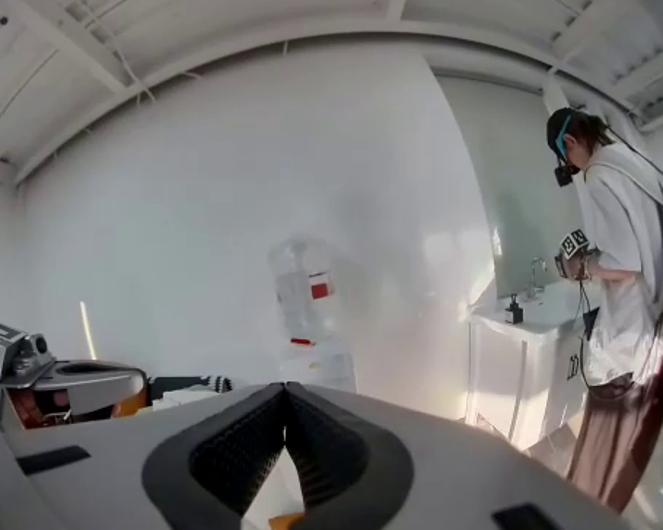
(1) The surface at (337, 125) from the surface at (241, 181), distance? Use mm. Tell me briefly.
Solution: Roughly 637 millimetres.
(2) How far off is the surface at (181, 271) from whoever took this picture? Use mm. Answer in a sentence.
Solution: The camera is 1060 millimetres from the surface at (181, 271).
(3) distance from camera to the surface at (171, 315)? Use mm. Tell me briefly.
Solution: 1047 millimetres or so.
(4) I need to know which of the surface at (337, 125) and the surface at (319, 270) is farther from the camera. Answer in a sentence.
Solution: I think the surface at (337, 125).
